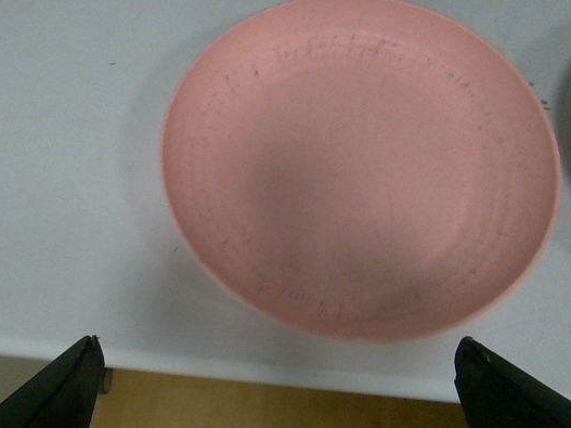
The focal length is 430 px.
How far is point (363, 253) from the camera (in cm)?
25.2
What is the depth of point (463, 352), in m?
0.097
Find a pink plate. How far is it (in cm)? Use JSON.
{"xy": [360, 161], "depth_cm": 27.3}
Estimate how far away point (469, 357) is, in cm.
9.4
